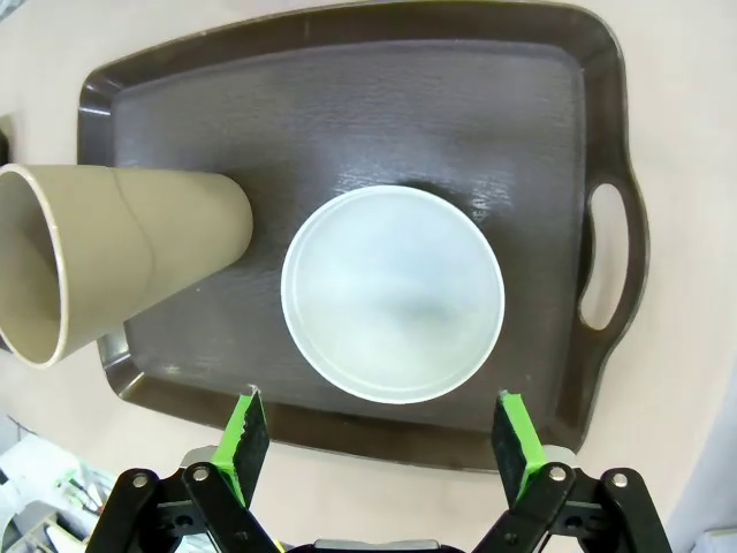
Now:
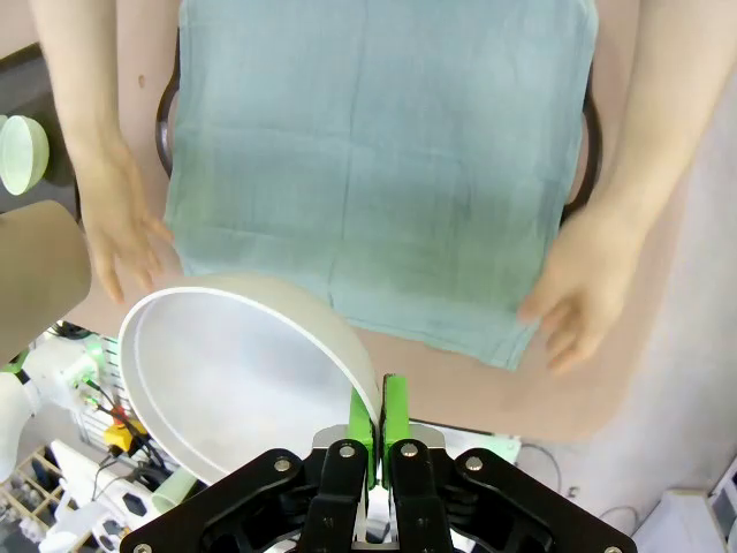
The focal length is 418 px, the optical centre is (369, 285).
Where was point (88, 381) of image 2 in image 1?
[70, 480]
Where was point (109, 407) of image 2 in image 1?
[94, 507]
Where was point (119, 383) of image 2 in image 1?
[102, 482]
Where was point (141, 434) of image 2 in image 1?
hidden
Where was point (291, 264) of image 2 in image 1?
hidden
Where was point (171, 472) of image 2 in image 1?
out of view
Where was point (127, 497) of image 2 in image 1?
out of view
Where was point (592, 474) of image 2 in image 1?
hidden
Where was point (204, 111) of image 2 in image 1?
hidden
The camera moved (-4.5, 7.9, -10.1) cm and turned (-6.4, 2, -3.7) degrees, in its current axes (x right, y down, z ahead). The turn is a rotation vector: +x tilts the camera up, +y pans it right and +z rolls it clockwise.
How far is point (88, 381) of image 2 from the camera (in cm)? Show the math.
Same point in image 1: (70, 480)
Lens distortion: too large to triangulate
Depth by eye ≈ 74.7 cm
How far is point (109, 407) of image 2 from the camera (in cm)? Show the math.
Same point in image 1: (94, 507)
Lens distortion: too large to triangulate
Depth by eye ≈ 75.7 cm
